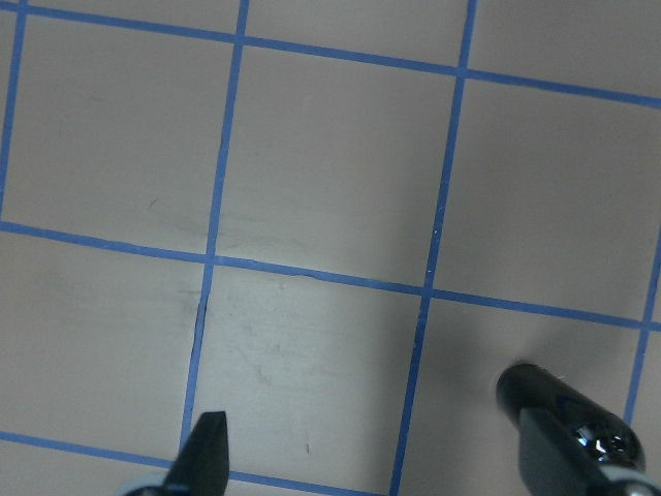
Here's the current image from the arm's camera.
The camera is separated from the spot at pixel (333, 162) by 517 millimetres.
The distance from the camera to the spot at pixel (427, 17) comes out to 507 millimetres.
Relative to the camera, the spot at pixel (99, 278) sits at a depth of 528 millimetres.
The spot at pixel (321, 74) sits 512 millimetres from the camera.
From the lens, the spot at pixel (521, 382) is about 478 millimetres away.
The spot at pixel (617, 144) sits 510 millimetres from the camera.
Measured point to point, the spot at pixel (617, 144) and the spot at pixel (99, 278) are 581 millimetres apart.
